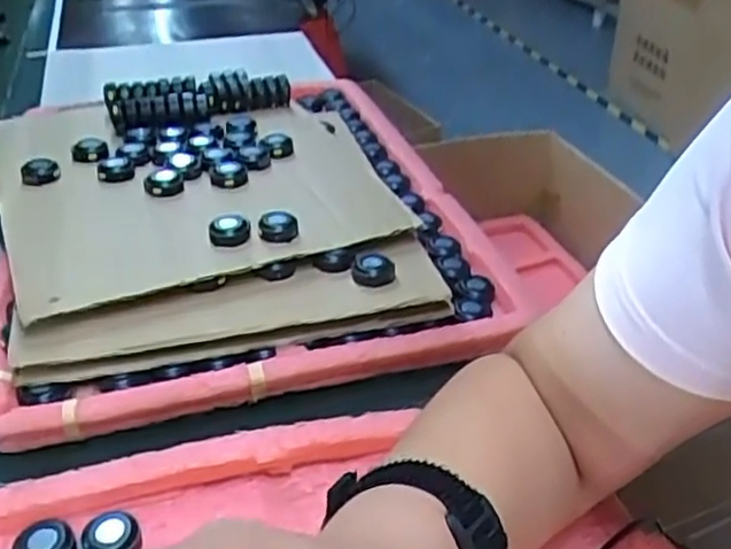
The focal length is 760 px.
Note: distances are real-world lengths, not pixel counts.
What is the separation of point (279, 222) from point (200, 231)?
0.219ft

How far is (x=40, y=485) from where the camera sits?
1.350 ft

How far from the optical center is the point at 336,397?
520 millimetres

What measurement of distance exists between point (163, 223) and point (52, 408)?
0.606 ft

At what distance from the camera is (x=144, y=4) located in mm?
1350

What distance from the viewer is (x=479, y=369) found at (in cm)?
40.3

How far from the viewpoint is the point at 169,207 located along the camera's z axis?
61.9 cm

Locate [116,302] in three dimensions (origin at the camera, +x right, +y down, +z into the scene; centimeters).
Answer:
(-16.5, 1.9, 50.2)

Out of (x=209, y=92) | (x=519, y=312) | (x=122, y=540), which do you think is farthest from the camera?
(x=209, y=92)

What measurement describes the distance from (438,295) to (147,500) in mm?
240

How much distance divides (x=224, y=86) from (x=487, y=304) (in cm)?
36.3

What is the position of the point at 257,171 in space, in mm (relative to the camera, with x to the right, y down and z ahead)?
(-92, -87, 644)

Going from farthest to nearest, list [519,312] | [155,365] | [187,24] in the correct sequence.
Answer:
[187,24] > [519,312] > [155,365]

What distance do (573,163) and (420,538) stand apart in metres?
0.973

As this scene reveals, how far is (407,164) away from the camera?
0.763 meters

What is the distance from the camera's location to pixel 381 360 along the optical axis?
519 mm

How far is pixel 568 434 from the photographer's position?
14.86 inches

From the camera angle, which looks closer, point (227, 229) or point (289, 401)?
point (289, 401)

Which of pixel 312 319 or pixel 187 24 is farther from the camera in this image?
pixel 187 24

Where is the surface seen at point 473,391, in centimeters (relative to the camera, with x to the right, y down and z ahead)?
(5.5, 5.9, 38.1)

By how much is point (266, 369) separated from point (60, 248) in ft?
0.607

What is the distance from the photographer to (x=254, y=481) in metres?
0.438
